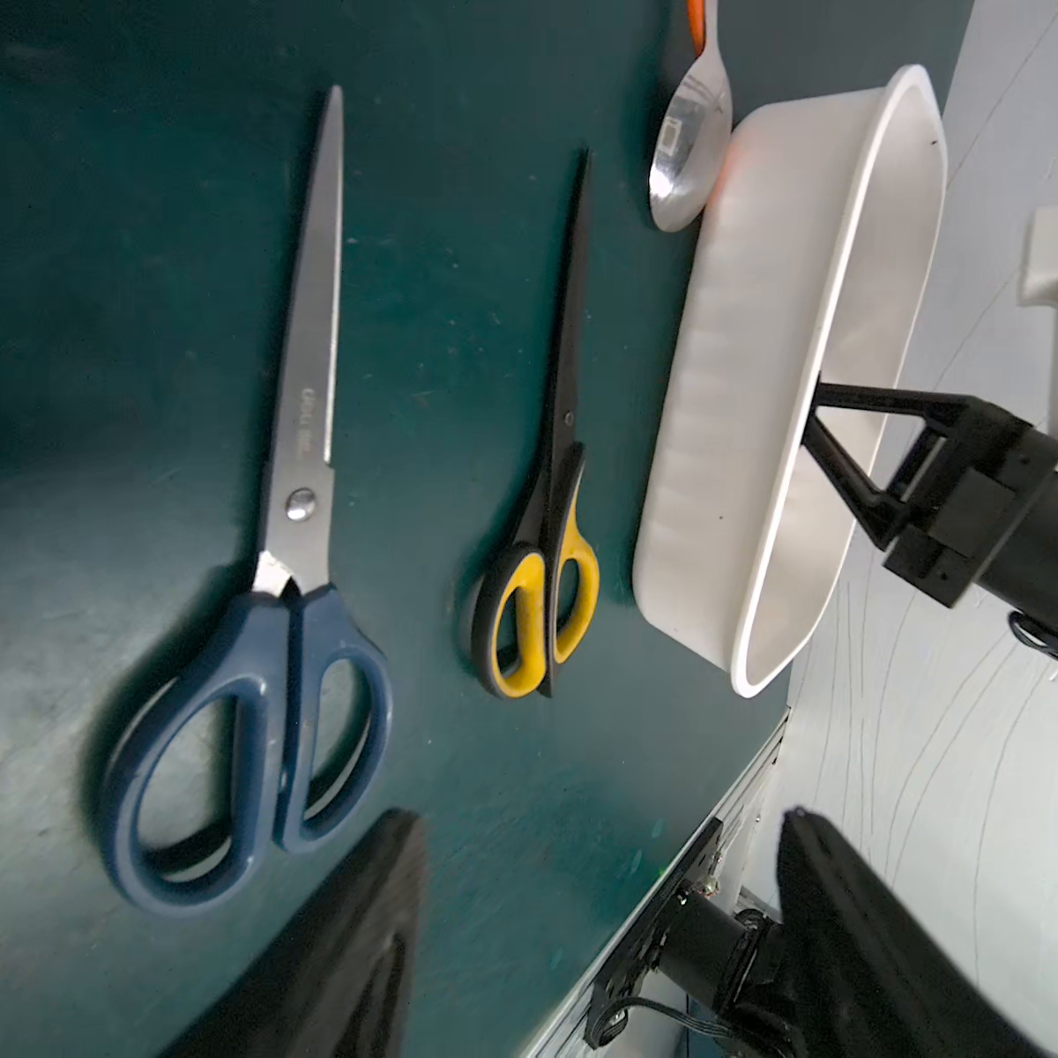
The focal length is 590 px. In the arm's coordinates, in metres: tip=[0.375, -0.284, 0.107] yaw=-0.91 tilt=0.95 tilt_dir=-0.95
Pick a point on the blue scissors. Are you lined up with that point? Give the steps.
Blue scissors: pixel (281, 637)
Spot straight below the gripper: (313, 640)
Error right in the picture ≈ -0.006 m
Error up in the picture ≈ 0.005 m
Picture right, in the arm's axes = (cos(yaw), sin(yaw)) = (cos(-0.91), sin(-0.91)) = (0.614, -0.790)
Picture up, in the arm's axes = (-sin(yaw), cos(yaw)) = (0.790, 0.614)
Move = error right × picture right + error up × picture up = -0.006 × (0.614, -0.790) + 0.005 × (0.790, 0.614) = (0.000, 0.008) m
Goal = tip + move = (0.375, -0.284) + (0.000, 0.008) = (0.375, -0.276) m
Distance to move = √(0.000² + 0.008²) = 0.008 m
Lined up (within 0.02 m)? 0.008 < 0.02, so yes
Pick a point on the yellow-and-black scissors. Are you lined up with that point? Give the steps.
Yellow-and-black scissors: pixel (522, 578)
Spot straight below the gripper: (313, 640)
Error right in the picture ≈ 0.069 m
Error up in the picture ≈ -0.022 m (measured in the arm's xy plane; from this camera angle, the point appears above the landing spot)
Picture right, in the arm's axes = (cos(yaw), sin(yaw)) = (cos(-0.91), sin(-0.91)) = (0.614, -0.790)
Picture up, in the arm's axes = (-sin(yaw), cos(yaw)) = (0.790, 0.614)
Move = error right × picture right + error up × picture up = 0.069 × (0.614, -0.790) + (-0.022) × (0.790, 0.614) = (0.025, -0.068) m
Goal = tip + move = (0.375, -0.284) + (0.025, -0.068) = (0.400, -0.352) m
Distance to move = √(0.025² + (-0.068)²) = 0.072 m
Lined up (within 0.02 m)? 0.072 ≥ 0.02, so no
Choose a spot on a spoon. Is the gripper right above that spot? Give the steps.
Spoon: pixel (693, 141)
Spot straight below the gripper: (313, 640)
Error right in the picture ≈ 0.162 m
Error up in the picture ≈ 0.097 m
Picture right, in the arm's axes = (cos(yaw), sin(yaw)) = (cos(-0.91), sin(-0.91)) = (0.614, -0.790)
Picture up, in the arm's axes = (-sin(yaw), cos(yaw)) = (0.790, 0.614)
Move = error right × picture right + error up × picture up = 0.162 × (0.614, -0.790) + 0.097 × (0.790, 0.614) = (0.176, -0.068) m
Goal = tip + move = (0.375, -0.284) + (0.176, -0.068) = (0.551, -0.352) m
Distance to move = √(0.176² + (-0.068)²) = 0.189 m
Lined up (within 0.02 m)? 0.189 ≥ 0.02, so no
